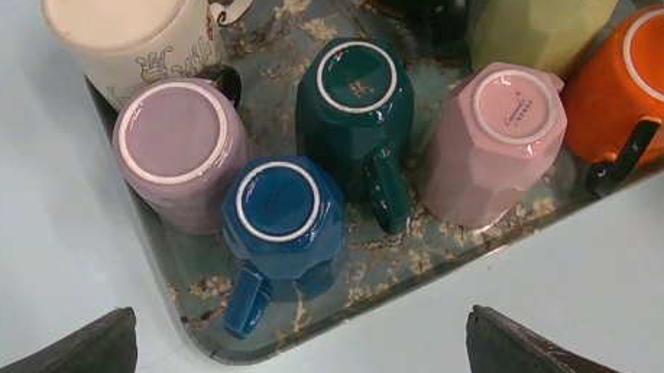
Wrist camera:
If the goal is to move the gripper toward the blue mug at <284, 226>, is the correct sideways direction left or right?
left

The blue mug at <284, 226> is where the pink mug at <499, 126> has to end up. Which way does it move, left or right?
left

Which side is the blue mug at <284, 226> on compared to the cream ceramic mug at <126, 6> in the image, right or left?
right

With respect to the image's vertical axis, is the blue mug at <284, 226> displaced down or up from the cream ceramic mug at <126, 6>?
down

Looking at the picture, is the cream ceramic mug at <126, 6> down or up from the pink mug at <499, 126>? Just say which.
up

